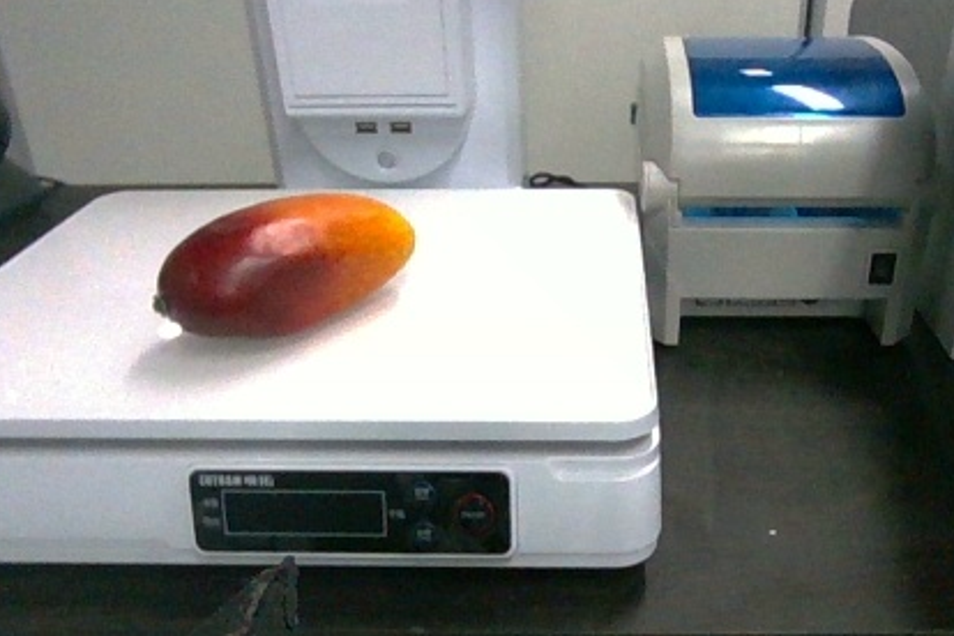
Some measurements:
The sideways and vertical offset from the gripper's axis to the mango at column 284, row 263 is 5.5 inches left and 3.3 inches down.
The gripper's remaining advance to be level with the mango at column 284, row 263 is 11.6 inches.
